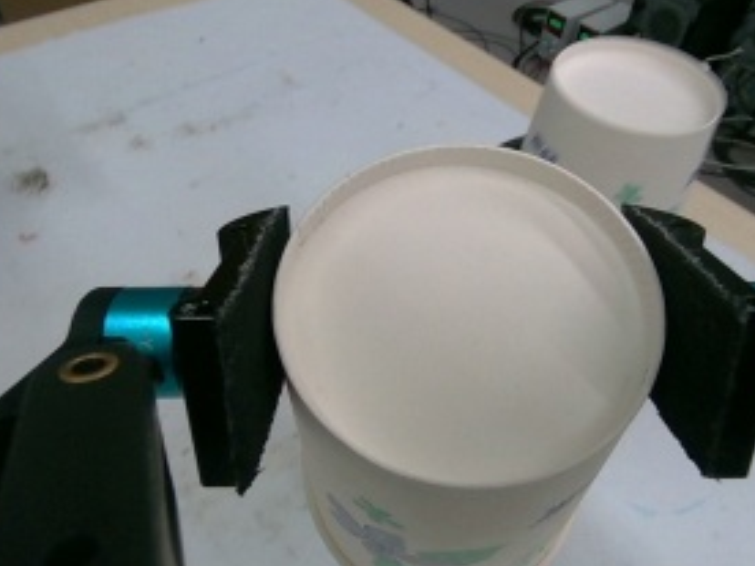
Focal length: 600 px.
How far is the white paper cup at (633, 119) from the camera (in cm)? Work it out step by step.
Real size ≈ 5.2 cm
Endpoints: (544, 83), (704, 149)
Size in pixels = √((704 - 544)² + (149 - 83)²) = 173 px
Distance from the camera = focal length · real size / size in pixels = 600 · 5.2 / 173 = 18.0 cm
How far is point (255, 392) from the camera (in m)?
0.089
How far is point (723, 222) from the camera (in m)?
0.428
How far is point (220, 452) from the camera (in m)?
0.083
